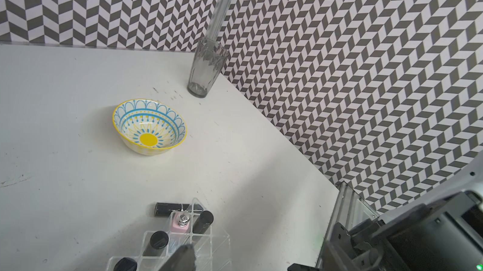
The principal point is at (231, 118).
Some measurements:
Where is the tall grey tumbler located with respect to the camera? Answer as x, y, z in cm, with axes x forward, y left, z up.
(52.2, 9.9, 18.9)
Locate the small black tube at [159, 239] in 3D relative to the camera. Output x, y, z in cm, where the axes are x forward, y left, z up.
(23.2, 10.5, -11.3)
